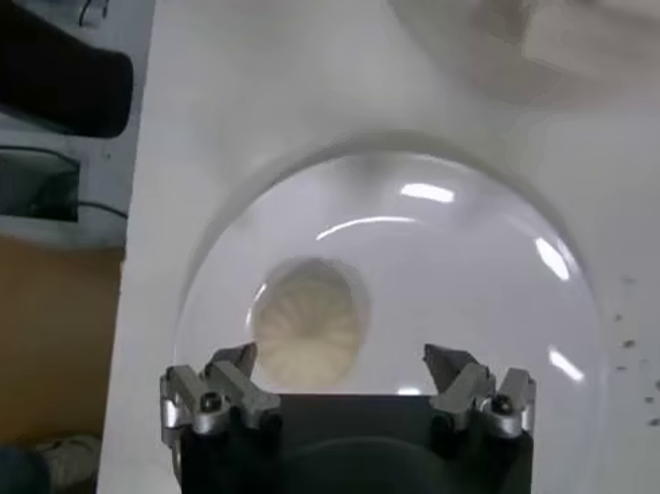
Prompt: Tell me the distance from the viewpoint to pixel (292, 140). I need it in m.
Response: 0.351

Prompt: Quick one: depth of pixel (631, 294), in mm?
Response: 356

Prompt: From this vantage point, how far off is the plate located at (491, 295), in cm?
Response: 34.6

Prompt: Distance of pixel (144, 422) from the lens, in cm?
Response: 33.4

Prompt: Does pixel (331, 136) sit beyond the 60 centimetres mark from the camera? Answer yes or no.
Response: No.

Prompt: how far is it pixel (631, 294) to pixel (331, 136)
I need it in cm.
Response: 27.3

